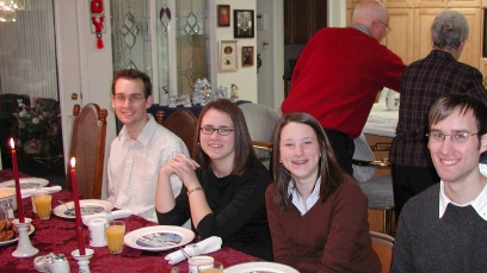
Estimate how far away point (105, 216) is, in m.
2.369
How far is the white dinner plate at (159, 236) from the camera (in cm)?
218.2
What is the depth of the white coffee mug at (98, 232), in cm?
215.0
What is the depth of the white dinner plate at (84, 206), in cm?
257.4
